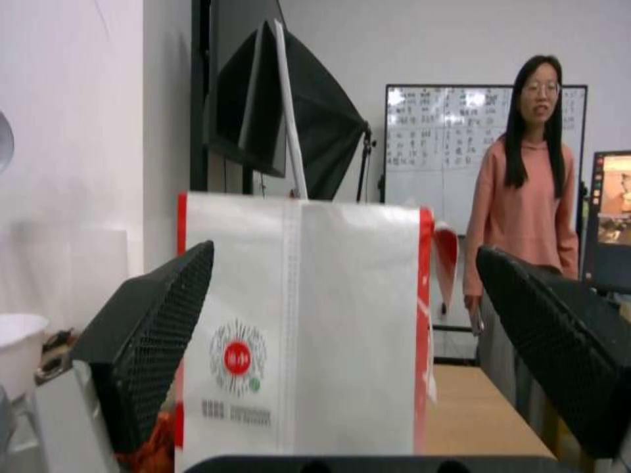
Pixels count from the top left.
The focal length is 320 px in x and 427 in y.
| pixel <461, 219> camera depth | 8 ft |
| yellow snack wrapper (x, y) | No yellow snack wrapper visible |
